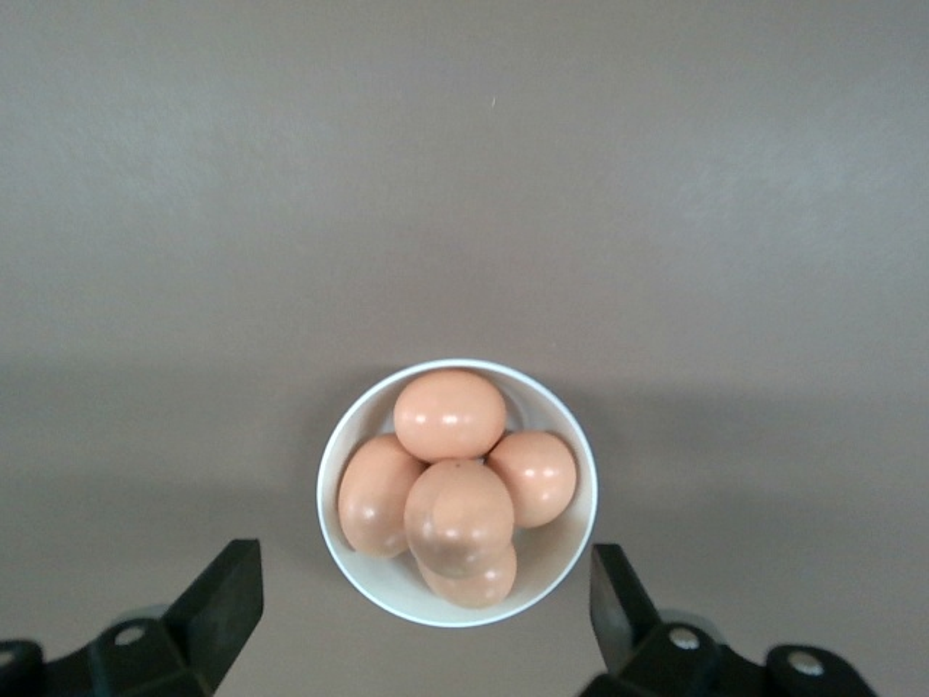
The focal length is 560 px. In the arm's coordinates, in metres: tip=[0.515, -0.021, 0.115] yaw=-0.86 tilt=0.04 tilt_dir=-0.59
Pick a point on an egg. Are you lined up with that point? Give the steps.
Egg: pixel (450, 413)
Spot straight below the gripper: (432, 503)
Gap right in the picture ≈ 0.008 m
Gap up in the picture ≈ 0.026 m
Picture right, in the arm's axes = (cos(yaw), sin(yaw)) = (cos(-0.86), sin(-0.86)) = (0.652, -0.758)
Picture up, in the arm's axes = (-sin(yaw), cos(yaw)) = (0.758, 0.652)
Move = gap right · picture right + gap up · picture up = 0.008 · (0.652, -0.758) + 0.026 · (0.758, 0.652) = (0.025, 0.011) m
New position = tip + move = (0.515, -0.021) + (0.025, 0.011) = (0.540, -0.010) m
Length of the move = √(0.025² + 0.011²) = 0.027 m
Lined up (within 0.02 m)? 0.027 ≥ 0.02, so no
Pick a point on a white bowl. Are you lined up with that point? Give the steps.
White bowl: pixel (549, 548)
Spot straight below the gripper: (432, 503)
Gap right in the picture ≈ 0.052 m
Gap up in the picture ≈ -0.039 m
Picture right, in the arm's axes = (cos(yaw), sin(yaw)) = (cos(-0.86), sin(-0.86)) = (0.652, -0.758)
Picture up, in the arm's axes = (-sin(yaw), cos(yaw)) = (0.758, 0.652)
Move = gap right · picture right + gap up · picture up = 0.052 · (0.652, -0.758) + (-0.039) · (0.758, 0.652) = (0.004, -0.065) m
New position = tip + move = (0.515, -0.021) + (0.004, -0.065) = (0.519, -0.086) m
Length of the move = √(0.004² + (-0.065)²) = 0.065 m
Lined up (within 0.02 m)? 0.065 ≥ 0.02, so no
